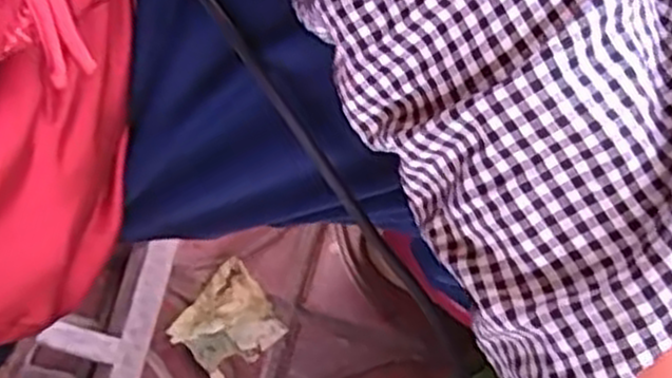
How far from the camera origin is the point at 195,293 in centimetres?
73.1

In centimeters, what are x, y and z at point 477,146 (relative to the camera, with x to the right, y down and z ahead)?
(4.1, -1.2, 24.0)

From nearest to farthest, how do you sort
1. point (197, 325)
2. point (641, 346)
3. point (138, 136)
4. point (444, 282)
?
point (641, 346) < point (138, 136) < point (444, 282) < point (197, 325)

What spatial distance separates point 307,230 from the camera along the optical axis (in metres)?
0.752

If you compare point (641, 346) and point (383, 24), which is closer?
point (641, 346)

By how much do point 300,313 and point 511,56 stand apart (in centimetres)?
52.2

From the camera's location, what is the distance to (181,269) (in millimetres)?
737

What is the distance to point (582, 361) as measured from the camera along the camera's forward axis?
8.84 inches

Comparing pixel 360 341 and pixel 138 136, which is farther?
pixel 360 341

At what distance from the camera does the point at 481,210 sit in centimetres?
24.5

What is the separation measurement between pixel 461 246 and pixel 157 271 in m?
0.495

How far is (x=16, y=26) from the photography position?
25.7 cm

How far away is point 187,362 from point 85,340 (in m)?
0.092

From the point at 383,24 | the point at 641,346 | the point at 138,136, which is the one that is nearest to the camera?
the point at 641,346

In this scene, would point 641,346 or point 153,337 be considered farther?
point 153,337

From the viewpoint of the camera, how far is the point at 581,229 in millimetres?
232

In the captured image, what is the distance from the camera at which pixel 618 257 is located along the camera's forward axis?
0.228 metres

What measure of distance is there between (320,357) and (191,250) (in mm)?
146

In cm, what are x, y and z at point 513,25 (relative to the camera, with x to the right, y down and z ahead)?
(5.0, -4.6, 23.5)

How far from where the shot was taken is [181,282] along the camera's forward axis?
73.3 centimetres

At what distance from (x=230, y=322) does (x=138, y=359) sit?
8.2cm

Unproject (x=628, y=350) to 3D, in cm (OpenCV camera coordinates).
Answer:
(7.6, 4.2, 21.7)

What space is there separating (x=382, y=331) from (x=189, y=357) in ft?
0.547
